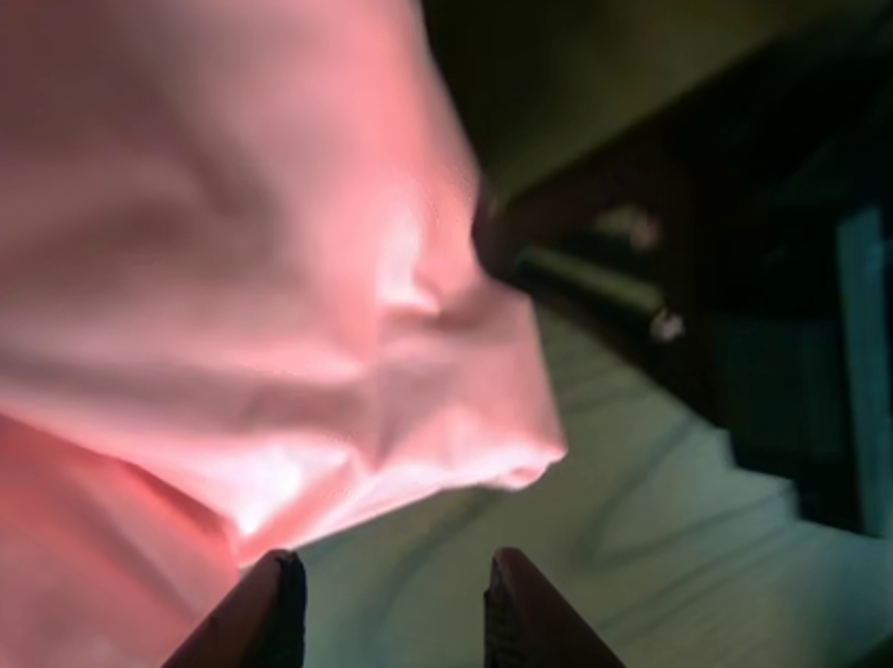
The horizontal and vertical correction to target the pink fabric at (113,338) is 61 mm to the left and 3 mm up.
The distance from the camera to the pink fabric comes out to 158 mm.
